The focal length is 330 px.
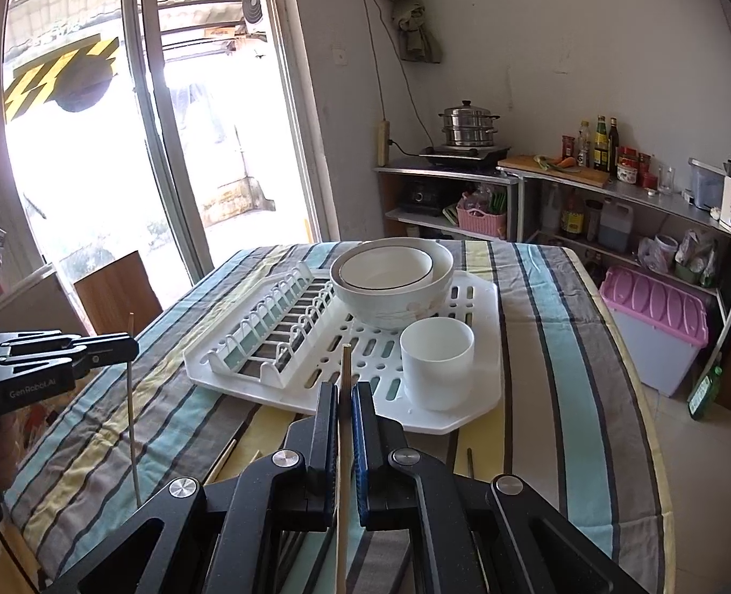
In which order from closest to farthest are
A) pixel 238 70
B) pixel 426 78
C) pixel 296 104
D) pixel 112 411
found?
pixel 112 411 → pixel 296 104 → pixel 426 78 → pixel 238 70

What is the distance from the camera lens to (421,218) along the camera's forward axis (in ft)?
5.324

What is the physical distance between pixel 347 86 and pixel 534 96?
0.915 metres

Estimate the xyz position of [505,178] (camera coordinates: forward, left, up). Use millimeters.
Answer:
(1147, -548, 459)

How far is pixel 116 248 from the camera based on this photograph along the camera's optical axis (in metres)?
1.012

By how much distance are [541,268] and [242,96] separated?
3234 mm

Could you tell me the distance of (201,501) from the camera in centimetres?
5.8

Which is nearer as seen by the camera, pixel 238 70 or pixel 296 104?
pixel 296 104

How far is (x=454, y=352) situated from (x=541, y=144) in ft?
5.056

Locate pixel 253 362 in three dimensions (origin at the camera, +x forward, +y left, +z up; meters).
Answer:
(0.396, 0.141, -0.082)

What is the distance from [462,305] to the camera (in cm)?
43.9

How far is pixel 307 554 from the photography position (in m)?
0.192

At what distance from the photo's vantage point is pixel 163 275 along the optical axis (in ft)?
3.880

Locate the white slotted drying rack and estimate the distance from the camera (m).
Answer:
(483, 325), 0.391 m

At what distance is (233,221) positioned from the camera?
10.752 ft

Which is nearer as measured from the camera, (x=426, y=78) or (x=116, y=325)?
(x=116, y=325)

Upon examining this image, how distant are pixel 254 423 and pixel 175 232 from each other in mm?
1122

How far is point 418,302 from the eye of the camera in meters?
0.358

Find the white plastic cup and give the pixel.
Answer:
(438, 371)
